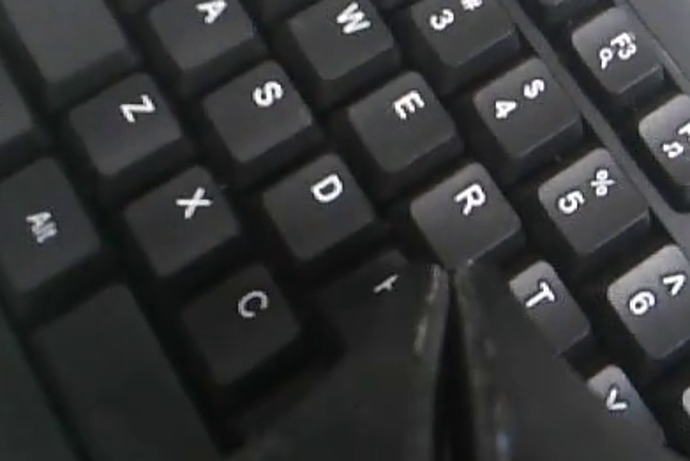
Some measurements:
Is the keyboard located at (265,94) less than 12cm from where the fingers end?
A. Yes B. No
A
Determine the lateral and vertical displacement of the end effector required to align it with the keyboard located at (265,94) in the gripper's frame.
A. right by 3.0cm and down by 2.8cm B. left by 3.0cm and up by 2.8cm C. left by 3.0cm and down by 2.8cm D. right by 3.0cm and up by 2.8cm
B
